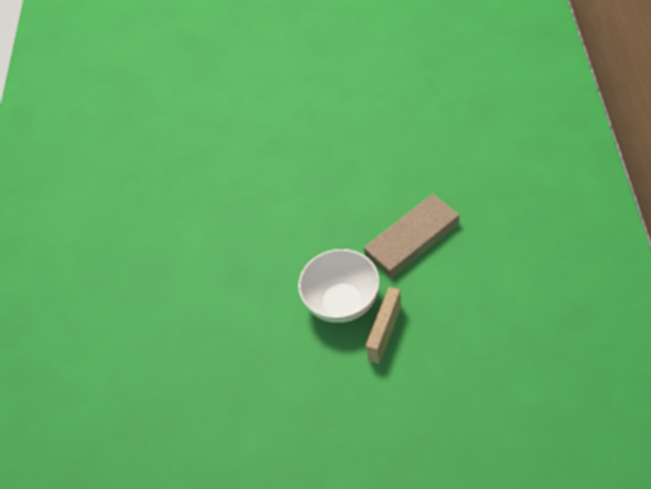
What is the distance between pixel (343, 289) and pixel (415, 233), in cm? 9.9 centimeters
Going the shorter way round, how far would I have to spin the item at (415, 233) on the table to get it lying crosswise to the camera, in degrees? 40°
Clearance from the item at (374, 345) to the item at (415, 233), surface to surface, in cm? 3.0 centimeters
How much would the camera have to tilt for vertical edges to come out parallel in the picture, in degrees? 54°
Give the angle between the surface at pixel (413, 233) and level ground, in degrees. 0°
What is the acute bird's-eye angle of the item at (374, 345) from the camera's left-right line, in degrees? 69°
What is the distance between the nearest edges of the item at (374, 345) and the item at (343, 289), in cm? 0.9 centimeters
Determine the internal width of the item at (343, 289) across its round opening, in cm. 8.0 centimeters
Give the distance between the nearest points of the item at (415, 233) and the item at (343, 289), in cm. 1.9 centimeters
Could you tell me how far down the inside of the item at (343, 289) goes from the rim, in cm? 3.4 centimeters
